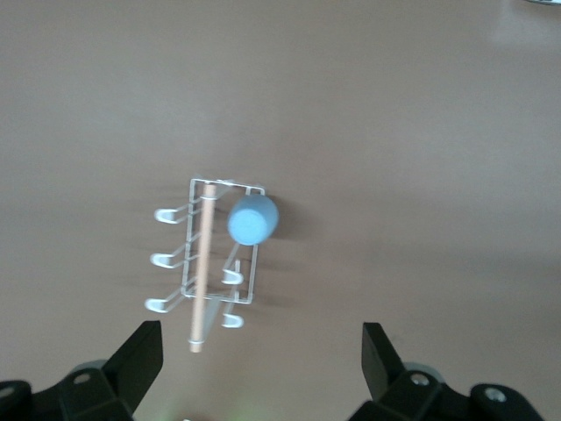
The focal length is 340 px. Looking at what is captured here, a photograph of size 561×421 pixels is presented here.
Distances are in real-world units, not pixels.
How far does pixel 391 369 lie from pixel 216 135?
1.845 ft

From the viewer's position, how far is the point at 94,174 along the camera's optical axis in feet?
2.08

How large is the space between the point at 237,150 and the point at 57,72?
34.7 cm

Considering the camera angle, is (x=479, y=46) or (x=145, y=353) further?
(x=479, y=46)

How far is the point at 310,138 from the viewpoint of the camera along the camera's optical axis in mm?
618

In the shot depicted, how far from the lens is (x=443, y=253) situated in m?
0.66

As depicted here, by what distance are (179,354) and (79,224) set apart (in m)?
0.33

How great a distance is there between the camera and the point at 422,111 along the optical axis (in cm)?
60.8

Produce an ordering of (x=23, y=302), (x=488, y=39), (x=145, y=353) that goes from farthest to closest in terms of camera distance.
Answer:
(x=23, y=302), (x=488, y=39), (x=145, y=353)

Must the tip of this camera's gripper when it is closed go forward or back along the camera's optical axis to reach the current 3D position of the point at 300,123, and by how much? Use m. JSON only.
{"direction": "forward", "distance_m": 0.449}

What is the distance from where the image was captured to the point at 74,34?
23.23 inches

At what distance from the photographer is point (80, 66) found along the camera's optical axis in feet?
1.97

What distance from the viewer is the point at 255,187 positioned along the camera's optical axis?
0.63 meters

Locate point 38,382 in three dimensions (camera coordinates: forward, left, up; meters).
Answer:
(0.710, 0.516, -0.355)

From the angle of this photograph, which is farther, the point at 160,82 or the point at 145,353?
the point at 160,82

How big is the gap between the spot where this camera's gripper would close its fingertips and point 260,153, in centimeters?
49.2

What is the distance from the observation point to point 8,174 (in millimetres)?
633

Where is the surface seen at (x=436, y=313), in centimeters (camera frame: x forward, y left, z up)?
(67.6, -30.6, -19.9)

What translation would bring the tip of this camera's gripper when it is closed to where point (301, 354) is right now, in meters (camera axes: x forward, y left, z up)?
(0.531, -0.047, -0.226)

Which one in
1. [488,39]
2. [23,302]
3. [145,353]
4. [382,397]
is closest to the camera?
[382,397]

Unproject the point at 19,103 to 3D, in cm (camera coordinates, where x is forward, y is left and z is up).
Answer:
(61.0, 47.7, 20.1)

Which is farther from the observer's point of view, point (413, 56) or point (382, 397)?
point (413, 56)

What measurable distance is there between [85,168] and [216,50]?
0.33 metres

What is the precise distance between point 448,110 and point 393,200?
186 mm

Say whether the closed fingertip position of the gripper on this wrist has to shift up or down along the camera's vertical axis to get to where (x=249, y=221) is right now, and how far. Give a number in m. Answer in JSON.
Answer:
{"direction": "up", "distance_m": 0.052}

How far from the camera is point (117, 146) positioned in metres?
0.62

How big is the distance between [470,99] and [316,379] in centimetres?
61.8
